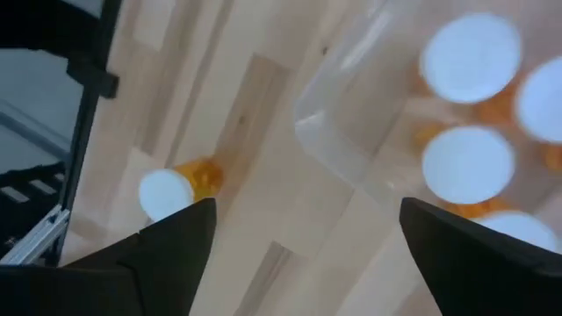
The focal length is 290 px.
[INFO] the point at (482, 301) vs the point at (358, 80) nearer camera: The point at (482, 301).
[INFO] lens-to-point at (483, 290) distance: 6.8 cm.
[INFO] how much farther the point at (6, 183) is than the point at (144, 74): 18.4 cm.
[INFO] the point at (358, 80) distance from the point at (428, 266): 17.1 cm.
